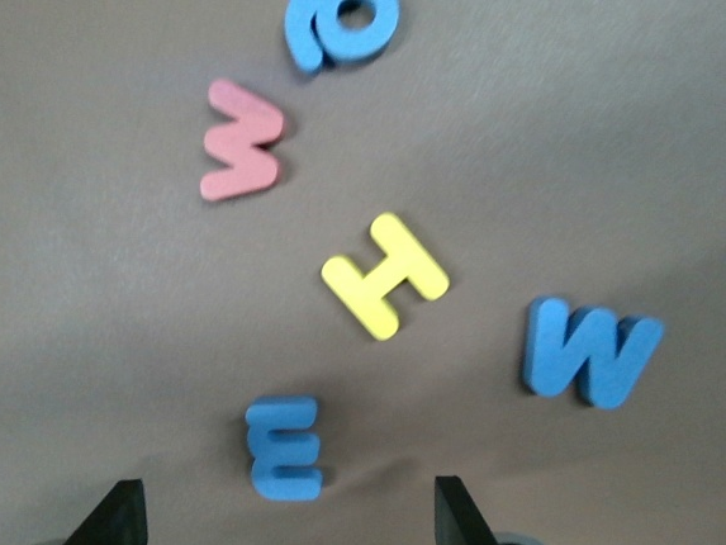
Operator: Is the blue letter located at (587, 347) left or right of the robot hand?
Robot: right
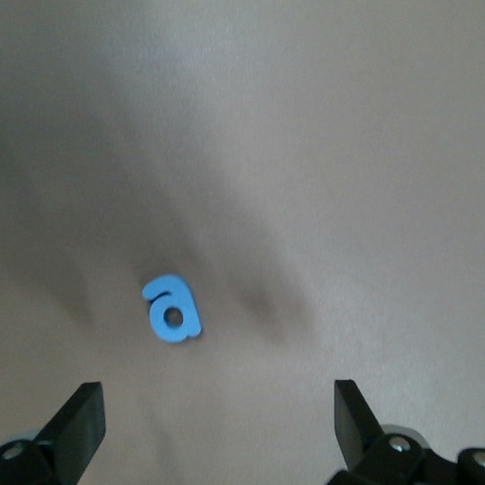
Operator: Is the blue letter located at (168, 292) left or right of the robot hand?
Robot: left
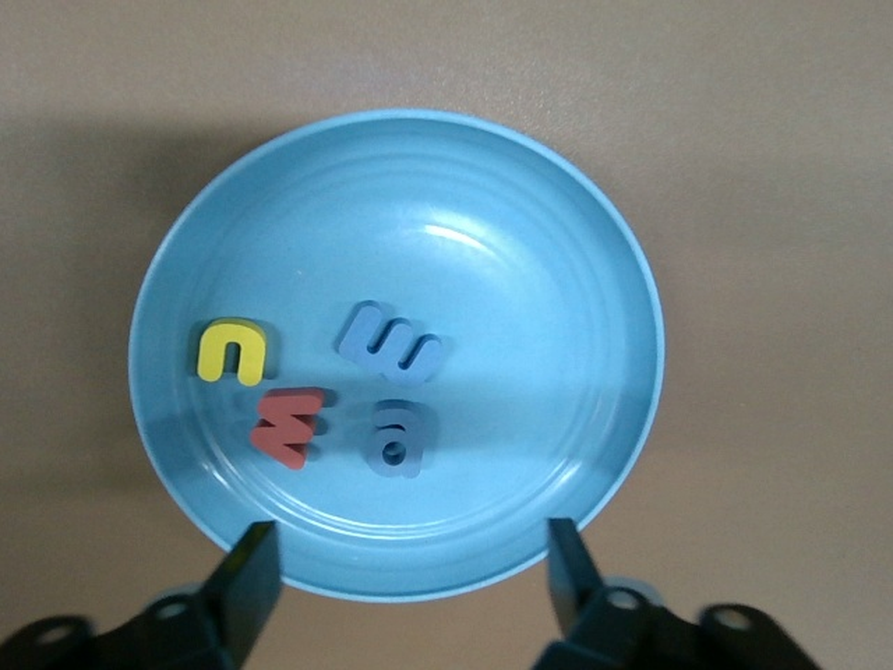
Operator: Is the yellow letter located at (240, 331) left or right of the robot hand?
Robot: left
